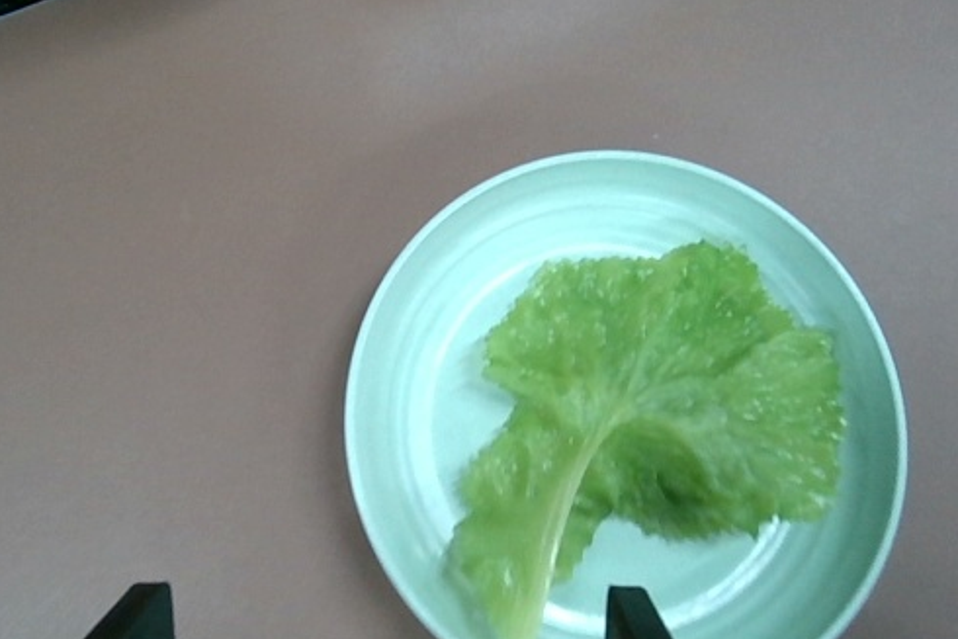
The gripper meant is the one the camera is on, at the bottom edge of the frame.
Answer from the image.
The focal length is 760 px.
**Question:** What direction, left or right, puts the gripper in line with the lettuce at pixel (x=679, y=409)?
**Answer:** right

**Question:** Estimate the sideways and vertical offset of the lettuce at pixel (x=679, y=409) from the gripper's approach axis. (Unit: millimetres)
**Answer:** right by 94, then up by 31

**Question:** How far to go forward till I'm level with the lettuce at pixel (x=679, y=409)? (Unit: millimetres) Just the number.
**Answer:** 101

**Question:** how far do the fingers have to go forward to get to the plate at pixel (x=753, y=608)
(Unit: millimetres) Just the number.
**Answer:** 98

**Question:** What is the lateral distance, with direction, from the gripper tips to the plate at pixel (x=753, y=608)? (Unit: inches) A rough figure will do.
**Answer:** right by 5

